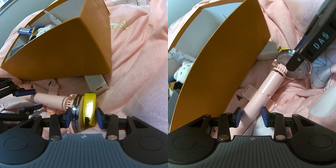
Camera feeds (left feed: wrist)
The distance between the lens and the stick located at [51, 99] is 7.6 inches.
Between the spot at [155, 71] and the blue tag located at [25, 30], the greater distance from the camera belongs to the blue tag located at [25, 30].
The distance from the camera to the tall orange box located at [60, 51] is 5.3 inches.
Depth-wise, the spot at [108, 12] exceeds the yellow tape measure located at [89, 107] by 3.6 inches.
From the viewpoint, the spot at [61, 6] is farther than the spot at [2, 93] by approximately 3.7 inches.
